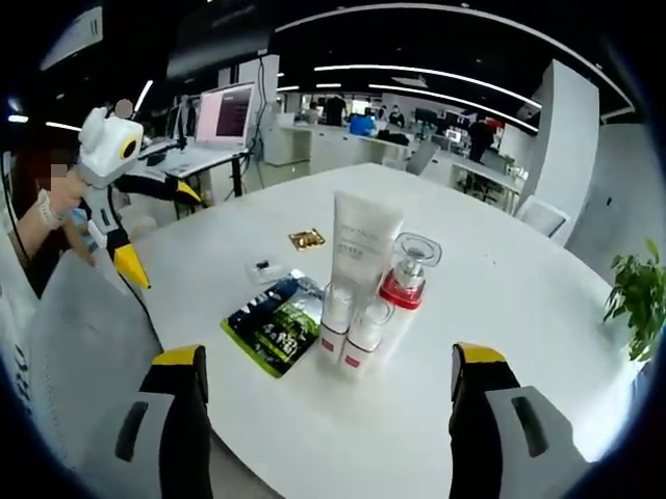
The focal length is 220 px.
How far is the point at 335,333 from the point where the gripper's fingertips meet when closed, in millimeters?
66

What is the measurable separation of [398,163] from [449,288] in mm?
2374

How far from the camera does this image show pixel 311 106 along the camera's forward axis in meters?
4.207

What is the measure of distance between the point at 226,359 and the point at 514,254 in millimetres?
749

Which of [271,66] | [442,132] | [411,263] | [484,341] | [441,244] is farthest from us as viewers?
[442,132]

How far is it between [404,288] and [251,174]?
3495mm

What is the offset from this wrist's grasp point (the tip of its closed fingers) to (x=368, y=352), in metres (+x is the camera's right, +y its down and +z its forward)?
(0.023, 0.034, 0.048)

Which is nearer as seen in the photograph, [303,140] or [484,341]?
[484,341]

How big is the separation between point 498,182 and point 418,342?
2.405 metres

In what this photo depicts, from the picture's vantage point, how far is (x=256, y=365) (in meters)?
0.228

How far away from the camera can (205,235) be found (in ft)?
1.471

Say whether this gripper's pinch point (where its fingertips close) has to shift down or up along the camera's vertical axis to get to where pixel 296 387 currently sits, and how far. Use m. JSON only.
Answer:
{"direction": "down", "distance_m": 0.098}

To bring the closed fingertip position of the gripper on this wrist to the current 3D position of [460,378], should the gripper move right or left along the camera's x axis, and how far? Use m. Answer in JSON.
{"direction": "right", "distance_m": 0.045}

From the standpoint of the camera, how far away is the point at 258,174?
10.384ft

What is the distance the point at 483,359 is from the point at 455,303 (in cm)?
30.2

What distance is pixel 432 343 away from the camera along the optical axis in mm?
267

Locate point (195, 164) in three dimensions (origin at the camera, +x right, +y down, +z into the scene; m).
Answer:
(-0.388, -0.249, 0.516)

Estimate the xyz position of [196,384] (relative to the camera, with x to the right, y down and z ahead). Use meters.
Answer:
(-0.055, 0.056, 0.067)

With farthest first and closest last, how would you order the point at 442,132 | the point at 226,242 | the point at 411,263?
the point at 442,132
the point at 226,242
the point at 411,263

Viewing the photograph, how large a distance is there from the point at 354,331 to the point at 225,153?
0.671 meters

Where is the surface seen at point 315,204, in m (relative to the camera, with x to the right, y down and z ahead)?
(-0.039, -0.132, 0.617)

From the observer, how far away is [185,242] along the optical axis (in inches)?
16.54

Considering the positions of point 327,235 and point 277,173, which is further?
point 277,173

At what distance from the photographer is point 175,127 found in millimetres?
921

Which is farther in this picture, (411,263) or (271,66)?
(271,66)

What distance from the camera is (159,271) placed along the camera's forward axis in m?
0.336

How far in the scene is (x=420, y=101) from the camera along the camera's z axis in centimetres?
388.2
